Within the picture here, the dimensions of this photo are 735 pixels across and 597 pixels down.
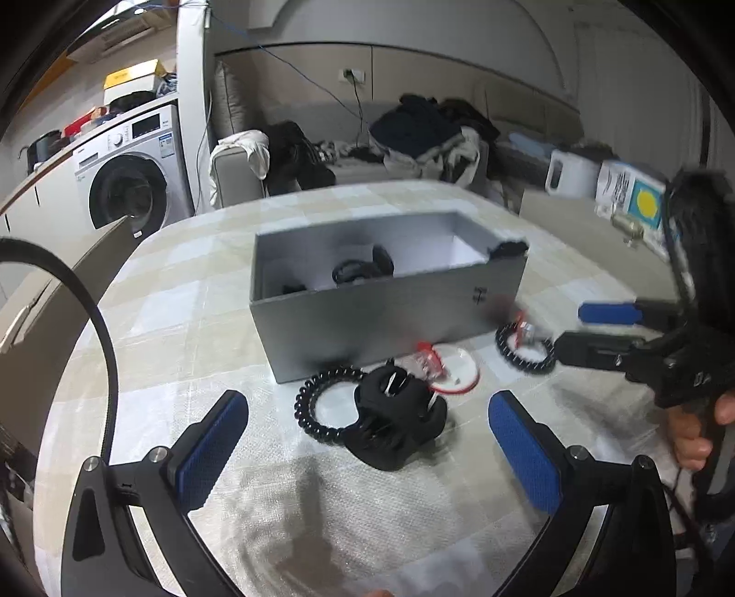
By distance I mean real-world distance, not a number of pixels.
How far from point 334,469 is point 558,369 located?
0.172 metres

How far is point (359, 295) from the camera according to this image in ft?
0.492

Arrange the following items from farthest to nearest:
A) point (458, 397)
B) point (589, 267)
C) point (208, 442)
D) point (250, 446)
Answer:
point (589, 267) → point (458, 397) → point (250, 446) → point (208, 442)

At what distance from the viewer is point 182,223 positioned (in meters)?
0.452

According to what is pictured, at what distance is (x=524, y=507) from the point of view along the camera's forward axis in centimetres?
10.4

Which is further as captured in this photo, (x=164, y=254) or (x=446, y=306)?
(x=164, y=254)

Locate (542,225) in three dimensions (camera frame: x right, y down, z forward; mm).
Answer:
(304, -153, 407)

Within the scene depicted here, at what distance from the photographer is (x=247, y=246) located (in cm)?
34.0

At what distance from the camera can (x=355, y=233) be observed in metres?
0.231

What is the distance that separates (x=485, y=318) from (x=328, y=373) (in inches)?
4.68

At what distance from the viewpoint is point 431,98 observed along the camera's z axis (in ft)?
4.083

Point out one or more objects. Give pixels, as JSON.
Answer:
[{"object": "coil band", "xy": [322, 407]}]

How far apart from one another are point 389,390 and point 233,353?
5.00 inches

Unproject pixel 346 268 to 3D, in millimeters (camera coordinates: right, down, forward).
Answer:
(-17, -36, 226)

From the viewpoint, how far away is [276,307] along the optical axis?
13.9 cm

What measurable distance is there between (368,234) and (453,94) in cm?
223.5

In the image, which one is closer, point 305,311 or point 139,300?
point 305,311

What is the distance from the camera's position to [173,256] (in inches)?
13.24
